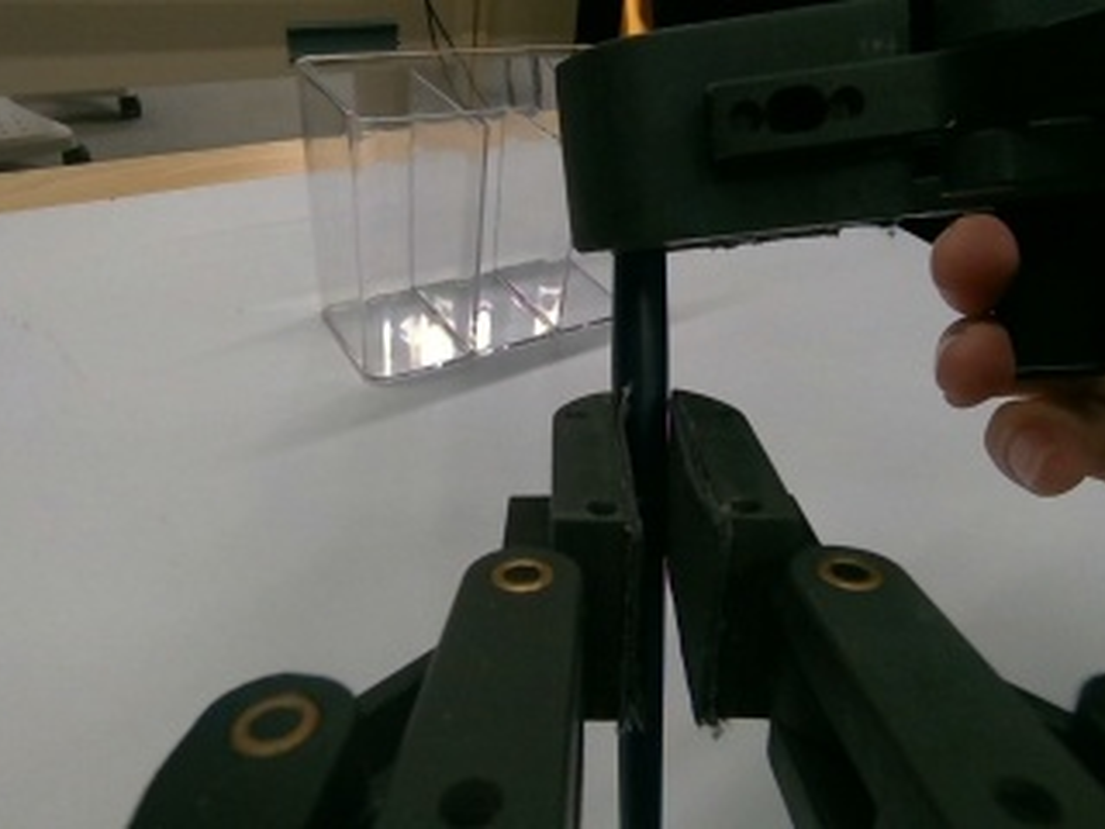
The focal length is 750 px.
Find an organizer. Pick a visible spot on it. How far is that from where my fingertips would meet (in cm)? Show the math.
Where the fingertips would meet: pixel (630, 464), depth ≈ 11.4 cm
Organizer: pixel (457, 281), depth ≈ 27.5 cm
Forward = object depth − fingertip depth = 27.5 − 11.4 = 16.1 cm
Right of the fingertips ≈ -5.0 cm
Down from the fingertips ≈ -5.6 cm
Distance = √(forward² + right² + down²) = √(16.1² + (-5.0)² + (-5.6)²) = 17.8 cm
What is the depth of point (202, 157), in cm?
45.6
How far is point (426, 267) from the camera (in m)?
0.263
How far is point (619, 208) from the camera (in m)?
0.080
